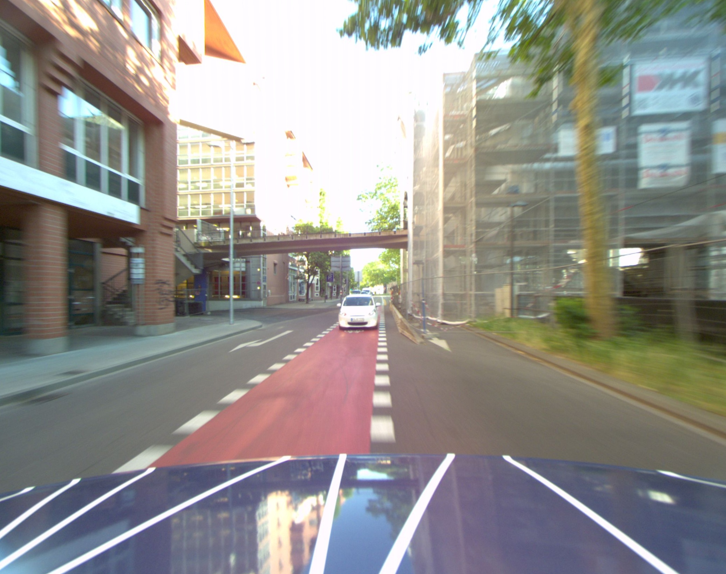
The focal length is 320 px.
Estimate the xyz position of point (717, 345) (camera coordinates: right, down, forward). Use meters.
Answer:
(4.91, 0.82, 4.77)

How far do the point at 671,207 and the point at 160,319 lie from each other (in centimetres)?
2240

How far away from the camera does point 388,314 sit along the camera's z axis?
22215 millimetres

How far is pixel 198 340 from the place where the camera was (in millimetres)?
10652

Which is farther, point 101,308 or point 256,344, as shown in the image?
point 101,308

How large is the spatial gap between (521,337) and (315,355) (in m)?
5.76

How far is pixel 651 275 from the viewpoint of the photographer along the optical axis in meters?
19.4

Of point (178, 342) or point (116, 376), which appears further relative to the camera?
point (178, 342)

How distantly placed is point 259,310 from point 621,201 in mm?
25574

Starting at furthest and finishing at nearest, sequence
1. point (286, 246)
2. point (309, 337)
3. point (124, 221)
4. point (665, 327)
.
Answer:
point (286, 246) → point (309, 337) → point (124, 221) → point (665, 327)

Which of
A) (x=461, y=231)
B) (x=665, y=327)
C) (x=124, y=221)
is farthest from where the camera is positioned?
(x=461, y=231)

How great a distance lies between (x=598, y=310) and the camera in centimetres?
664

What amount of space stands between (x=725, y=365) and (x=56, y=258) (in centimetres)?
1306

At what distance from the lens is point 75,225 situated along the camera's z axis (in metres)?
8.78

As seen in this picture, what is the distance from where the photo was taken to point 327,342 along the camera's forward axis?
10741mm

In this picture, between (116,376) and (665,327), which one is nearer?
(665,327)

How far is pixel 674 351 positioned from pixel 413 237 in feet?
46.2

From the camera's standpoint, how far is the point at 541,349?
795cm

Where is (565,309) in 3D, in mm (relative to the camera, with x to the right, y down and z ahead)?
(4166, 488, 6919)

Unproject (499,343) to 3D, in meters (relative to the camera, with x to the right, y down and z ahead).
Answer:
(3.93, 1.65, 9.58)

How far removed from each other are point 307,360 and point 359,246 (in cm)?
1656

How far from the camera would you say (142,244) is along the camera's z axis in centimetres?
1040

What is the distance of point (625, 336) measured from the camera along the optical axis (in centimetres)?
655
